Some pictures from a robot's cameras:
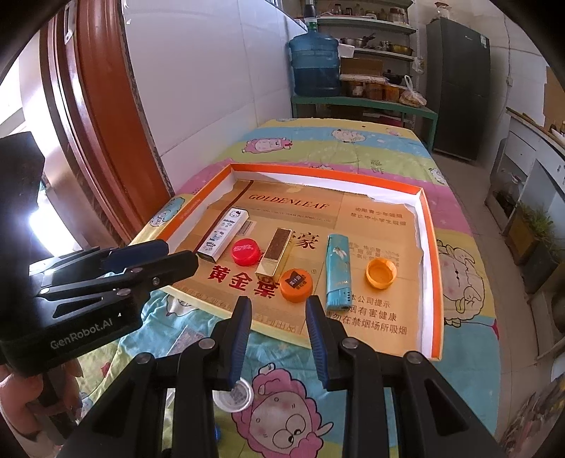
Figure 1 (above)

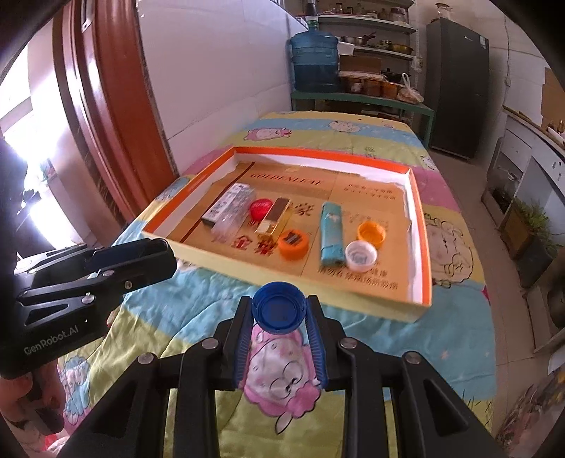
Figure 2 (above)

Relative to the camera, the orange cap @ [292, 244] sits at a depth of 207 mm.
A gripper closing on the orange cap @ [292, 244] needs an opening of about 30 mm.
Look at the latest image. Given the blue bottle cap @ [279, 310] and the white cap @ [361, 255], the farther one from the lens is the white cap.
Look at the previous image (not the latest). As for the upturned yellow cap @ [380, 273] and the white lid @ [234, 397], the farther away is the upturned yellow cap.
